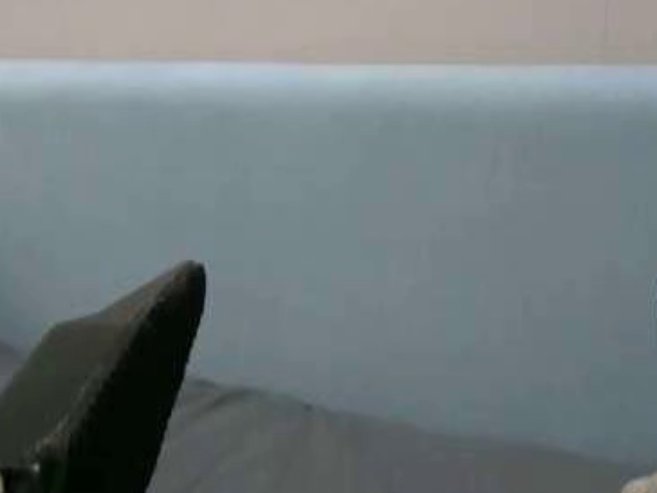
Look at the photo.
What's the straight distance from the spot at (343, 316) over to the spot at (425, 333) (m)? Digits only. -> 0.120
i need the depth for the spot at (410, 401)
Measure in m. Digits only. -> 0.820
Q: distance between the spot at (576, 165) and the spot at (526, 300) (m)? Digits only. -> 0.144
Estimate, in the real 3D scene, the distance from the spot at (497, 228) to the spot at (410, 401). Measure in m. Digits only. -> 0.221
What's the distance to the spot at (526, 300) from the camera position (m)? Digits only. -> 0.749
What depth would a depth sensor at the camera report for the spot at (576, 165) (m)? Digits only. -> 0.713
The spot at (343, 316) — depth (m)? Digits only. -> 0.846
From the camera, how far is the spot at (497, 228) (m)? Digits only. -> 0.755
